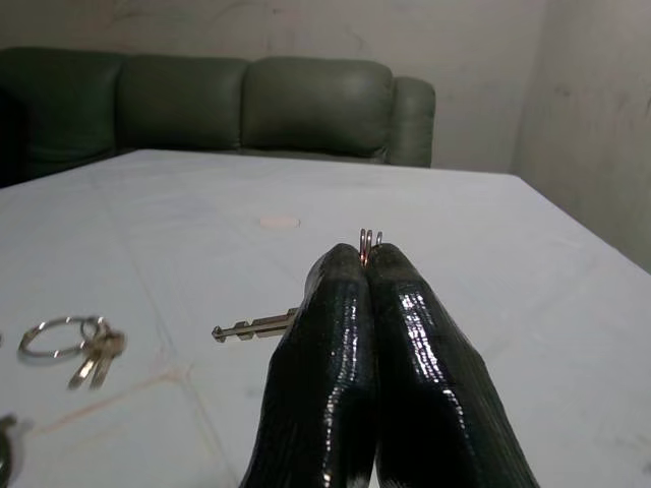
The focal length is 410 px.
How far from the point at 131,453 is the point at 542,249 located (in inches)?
16.04

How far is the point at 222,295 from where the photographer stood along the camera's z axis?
30.2 cm

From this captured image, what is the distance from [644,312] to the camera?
30.8 cm

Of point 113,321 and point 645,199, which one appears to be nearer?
point 113,321

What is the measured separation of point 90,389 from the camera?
20.8 centimetres

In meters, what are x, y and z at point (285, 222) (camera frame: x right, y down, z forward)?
(-0.044, -0.021, 0.466)

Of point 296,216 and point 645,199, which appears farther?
point 645,199

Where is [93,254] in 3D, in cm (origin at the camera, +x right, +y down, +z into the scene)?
(-20.3, 1.2, 36.1)

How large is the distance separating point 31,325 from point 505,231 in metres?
0.451

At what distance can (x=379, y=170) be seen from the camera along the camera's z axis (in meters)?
0.790

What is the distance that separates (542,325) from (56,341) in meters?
0.313

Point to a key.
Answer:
(255, 326)

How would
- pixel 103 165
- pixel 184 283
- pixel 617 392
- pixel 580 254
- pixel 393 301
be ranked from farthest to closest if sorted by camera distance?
pixel 103 165 → pixel 580 254 → pixel 184 283 → pixel 617 392 → pixel 393 301

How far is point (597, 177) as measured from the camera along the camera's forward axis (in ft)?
3.381

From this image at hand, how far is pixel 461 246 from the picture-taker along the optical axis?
1.378 feet

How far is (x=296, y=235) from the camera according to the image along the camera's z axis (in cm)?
43.0

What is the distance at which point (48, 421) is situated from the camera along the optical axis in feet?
0.620

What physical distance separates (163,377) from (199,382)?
20 millimetres
